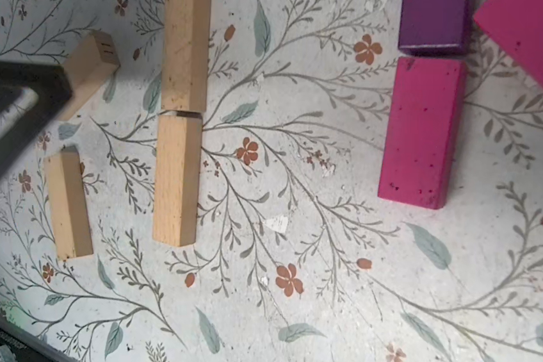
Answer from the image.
- Reply with right or left: which side of the magenta block seen at x=428, y=91 is the angled tan block seen at x=176, y=179 on in the image?
- Left.
- Is the magenta block seen at x=428, y=91 under 0.05 meters across? Return a boolean.
- True
- Which way does the angled tan block seen at x=176, y=179 have to go in the picture to reach the magenta block seen at x=428, y=91? Up or down?
- Up.
